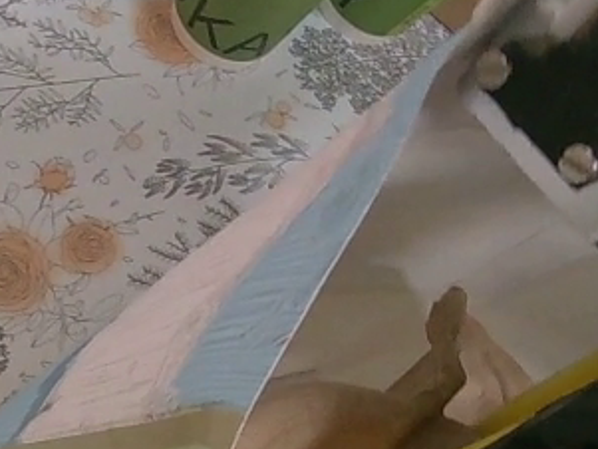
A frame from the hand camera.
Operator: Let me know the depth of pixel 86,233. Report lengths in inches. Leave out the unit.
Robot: 14.4
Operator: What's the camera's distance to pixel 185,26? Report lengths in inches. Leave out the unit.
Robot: 16.7
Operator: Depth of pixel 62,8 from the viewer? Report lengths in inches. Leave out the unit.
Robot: 16.0
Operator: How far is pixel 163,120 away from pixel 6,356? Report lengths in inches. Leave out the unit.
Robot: 6.0
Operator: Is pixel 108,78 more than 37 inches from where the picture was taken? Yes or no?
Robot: No.
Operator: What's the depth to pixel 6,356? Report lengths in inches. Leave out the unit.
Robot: 12.8
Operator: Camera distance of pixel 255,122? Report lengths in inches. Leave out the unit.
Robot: 17.4
